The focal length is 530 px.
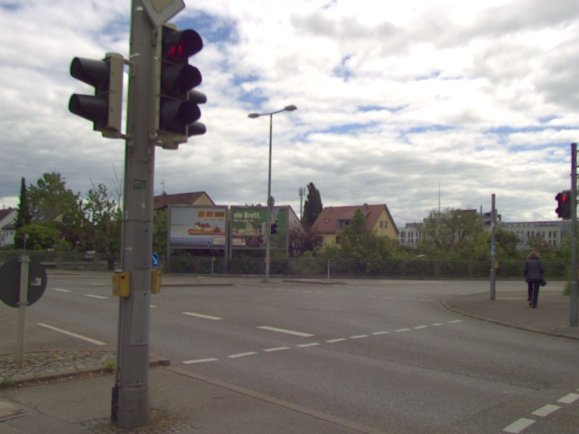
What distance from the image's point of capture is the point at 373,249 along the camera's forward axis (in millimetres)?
36206

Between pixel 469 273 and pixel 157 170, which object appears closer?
pixel 157 170

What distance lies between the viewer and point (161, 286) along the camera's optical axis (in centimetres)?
2001

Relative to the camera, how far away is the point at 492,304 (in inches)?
531

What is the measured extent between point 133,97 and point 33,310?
28.7ft

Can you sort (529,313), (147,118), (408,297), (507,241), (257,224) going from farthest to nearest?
(507,241) > (257,224) > (408,297) > (529,313) > (147,118)

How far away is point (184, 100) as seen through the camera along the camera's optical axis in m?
4.24

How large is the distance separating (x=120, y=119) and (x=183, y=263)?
30.6 m

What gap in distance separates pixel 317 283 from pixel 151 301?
1068 centimetres

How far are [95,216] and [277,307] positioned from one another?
2790 cm

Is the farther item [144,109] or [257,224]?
[257,224]

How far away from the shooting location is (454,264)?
3609cm

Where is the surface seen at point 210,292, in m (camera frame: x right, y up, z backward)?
(-2.57, -2.40, -17.09)

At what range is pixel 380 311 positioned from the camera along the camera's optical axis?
1257 cm

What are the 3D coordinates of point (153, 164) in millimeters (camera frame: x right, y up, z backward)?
(-1077, 405, -4238)

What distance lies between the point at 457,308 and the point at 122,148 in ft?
35.6

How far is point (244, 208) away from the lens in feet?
115

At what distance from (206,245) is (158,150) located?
3075cm

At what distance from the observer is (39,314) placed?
10.9 metres

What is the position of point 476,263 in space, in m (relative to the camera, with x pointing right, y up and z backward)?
(12.99, -3.16, -36.43)

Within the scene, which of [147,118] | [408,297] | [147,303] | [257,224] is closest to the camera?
[147,118]

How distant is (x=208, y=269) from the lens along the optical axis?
3406 cm

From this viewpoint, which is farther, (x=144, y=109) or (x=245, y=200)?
(x=245, y=200)
